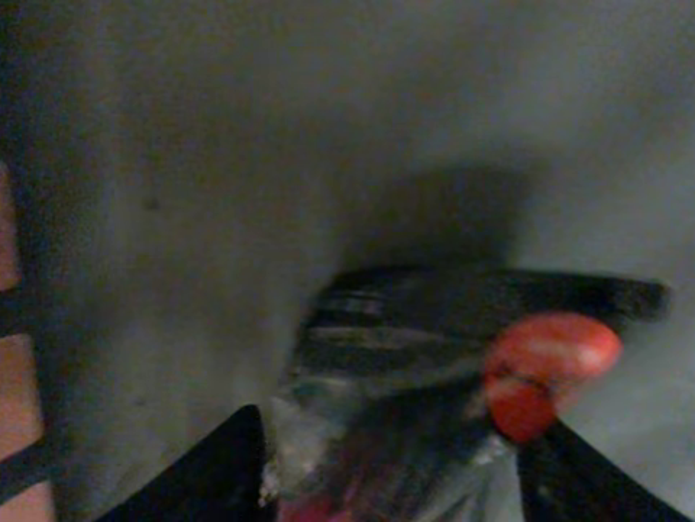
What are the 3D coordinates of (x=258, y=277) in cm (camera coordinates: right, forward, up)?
(-2.0, 10.8, -0.4)

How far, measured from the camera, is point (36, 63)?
0.344 ft

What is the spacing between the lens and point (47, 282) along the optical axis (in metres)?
0.115

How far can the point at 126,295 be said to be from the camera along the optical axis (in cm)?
11.9

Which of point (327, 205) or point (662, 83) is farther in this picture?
point (327, 205)

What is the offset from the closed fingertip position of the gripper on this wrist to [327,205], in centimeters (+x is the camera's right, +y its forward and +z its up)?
(-1.2, 0.4, 4.6)

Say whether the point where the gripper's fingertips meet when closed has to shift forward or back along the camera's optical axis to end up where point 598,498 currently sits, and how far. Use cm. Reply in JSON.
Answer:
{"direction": "back", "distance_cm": 3.8}

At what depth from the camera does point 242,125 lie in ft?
0.331

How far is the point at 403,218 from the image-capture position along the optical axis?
3.72 inches

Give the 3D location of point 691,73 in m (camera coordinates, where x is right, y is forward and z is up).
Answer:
(0.057, 0.073, 0.031)

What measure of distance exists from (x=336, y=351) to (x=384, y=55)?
56 millimetres

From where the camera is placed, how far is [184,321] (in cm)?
11.7

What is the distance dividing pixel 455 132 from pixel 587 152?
0.079 ft

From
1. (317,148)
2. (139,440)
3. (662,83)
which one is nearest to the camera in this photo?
(662,83)

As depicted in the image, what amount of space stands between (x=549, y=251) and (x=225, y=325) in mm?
74

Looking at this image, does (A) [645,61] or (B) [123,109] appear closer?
(A) [645,61]

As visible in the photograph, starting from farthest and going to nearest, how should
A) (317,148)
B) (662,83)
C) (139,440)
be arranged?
(139,440)
(317,148)
(662,83)

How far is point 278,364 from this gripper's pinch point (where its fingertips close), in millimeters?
30

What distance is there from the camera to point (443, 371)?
0.077 metres

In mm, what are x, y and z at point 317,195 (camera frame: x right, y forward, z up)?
(-6, 99, 14)

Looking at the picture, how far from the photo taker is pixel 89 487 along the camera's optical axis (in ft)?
0.420

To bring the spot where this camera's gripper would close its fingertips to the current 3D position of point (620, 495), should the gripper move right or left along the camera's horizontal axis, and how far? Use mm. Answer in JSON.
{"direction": "right", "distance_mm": 26}

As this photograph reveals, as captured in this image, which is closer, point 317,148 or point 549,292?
point 549,292

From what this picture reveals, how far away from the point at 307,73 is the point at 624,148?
0.200 feet

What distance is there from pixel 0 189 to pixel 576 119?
0.382 ft

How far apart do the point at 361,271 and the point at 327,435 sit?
0.034 m

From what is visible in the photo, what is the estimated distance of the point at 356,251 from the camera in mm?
99
